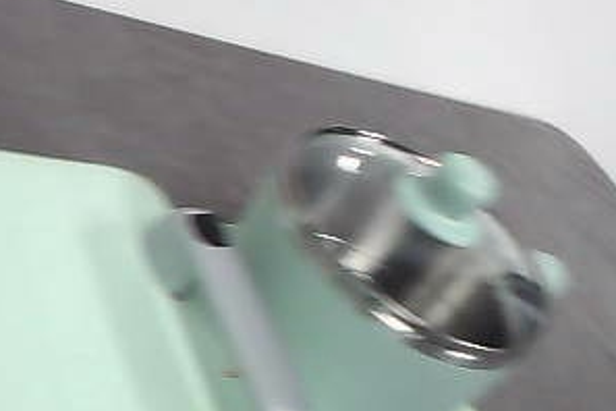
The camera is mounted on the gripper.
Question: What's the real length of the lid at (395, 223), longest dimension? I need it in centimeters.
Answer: approximately 15.0 centimeters

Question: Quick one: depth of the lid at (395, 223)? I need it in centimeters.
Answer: approximately 45.3 centimeters

